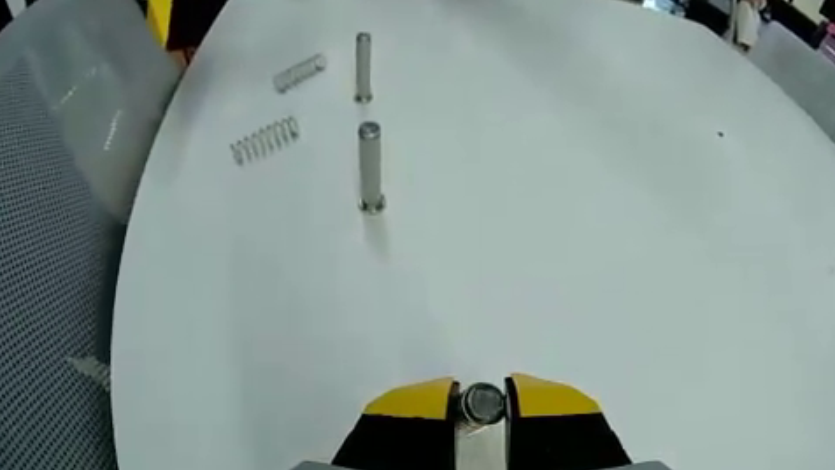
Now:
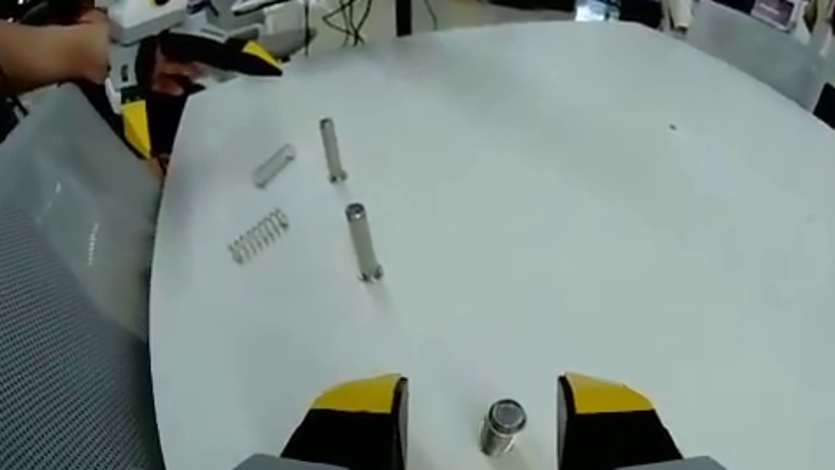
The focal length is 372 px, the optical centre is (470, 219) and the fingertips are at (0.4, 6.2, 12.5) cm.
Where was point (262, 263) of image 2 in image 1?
[262, 169]
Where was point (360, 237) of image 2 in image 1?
[369, 161]
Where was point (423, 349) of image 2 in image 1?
[408, 299]
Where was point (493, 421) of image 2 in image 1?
[467, 407]
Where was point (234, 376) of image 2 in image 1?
[203, 283]
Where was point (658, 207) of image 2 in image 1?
[689, 210]
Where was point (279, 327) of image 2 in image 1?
[262, 240]
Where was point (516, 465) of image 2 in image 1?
[477, 454]
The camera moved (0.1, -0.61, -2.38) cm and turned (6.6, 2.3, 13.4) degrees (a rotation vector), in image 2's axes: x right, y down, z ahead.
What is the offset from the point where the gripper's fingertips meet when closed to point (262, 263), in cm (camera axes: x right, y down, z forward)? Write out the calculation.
Same point in image 1: (262, 169)
Lens distortion: large, but it has little effect on this depth
Without the rotation = (262, 169) rotated by (-6.6, -2.3, -13.4) degrees = (241, 263)
Shift in x = 241 - 262 = -21 px
Pixels from centre = 241 - 470 = -229 px
Depth = (focal length · move right - pixels from centre · move ahead) / shift = (372 · 0.1 - (-229) · (-2.38)) / (-21) = (37.2 - 545.02) / (-21) = -507.82 / (-21) = 24.2 cm
Right of the camera ≈ -15.3 cm
Down from the camera ≈ 3.3 cm
Offset = (right, down, depth) - fingertips = (-15.3, 3.3, 24.2) - (0.4, 6.2, 12.5) = (-15.7, -2.9, 11.7) cm
Between the fingers? no
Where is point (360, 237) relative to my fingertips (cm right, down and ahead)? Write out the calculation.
Same point in image 1: (369, 161)
Lens distortion: small
Without the rotation = (369, 161) rotated by (-6.6, -2.3, -13.4) degrees = (348, 230)
Shift in x = 348 - 360 = -12 px
Pixels from centre = 348 - 470 = -122 px
Depth = (focal length · move right - pixels from centre · move ahead) / shift = (372 · 0.1 - (-122) · (-2.38)) / (-12) = (37.2 - 290.36) / (-12) = -253.16 / (-12) = 21.1 cm
Right of the camera ≈ -6.4 cm
Down from the camera ≈ 1.1 cm
Offset = (right, down, depth) - fingertips = (-6.4, 1.1, 21.1) - (0.4, 6.2, 12.5) = (-6.8, -5.1, 8.6) cm
Between the fingers? no
